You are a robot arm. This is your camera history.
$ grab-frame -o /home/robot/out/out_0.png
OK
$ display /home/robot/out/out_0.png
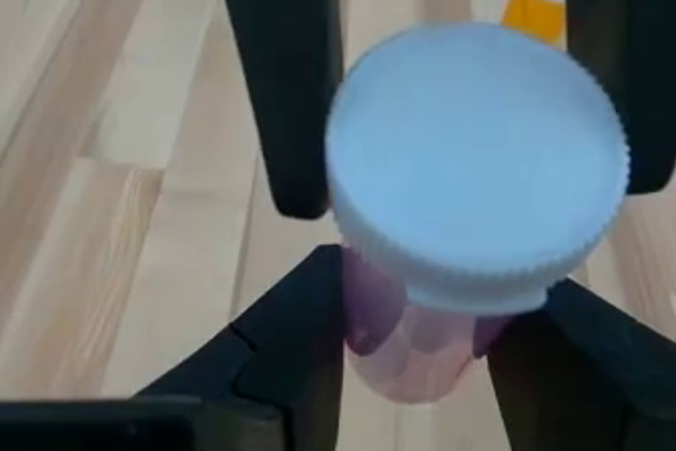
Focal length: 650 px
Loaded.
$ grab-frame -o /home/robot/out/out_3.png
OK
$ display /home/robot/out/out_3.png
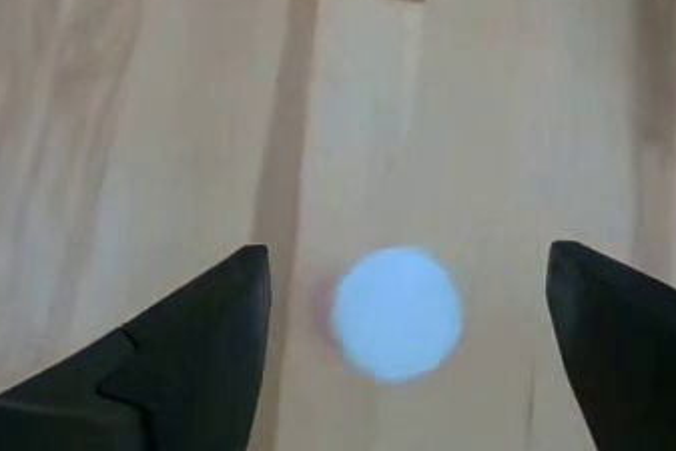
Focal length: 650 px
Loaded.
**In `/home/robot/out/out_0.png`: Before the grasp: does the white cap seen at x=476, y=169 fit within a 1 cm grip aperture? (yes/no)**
No.

